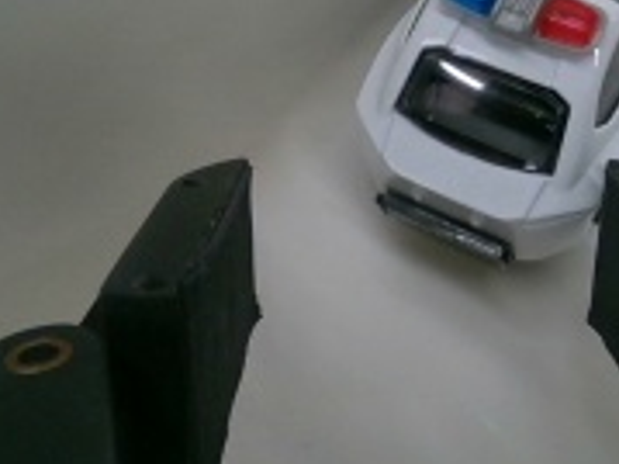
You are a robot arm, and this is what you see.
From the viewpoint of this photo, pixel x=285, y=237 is 13.6 cm away.
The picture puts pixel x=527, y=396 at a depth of 12.2 cm.
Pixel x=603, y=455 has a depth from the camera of 11.8 cm.
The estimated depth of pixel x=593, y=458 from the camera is 11.8 cm.
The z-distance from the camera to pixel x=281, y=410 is 13.2 cm.
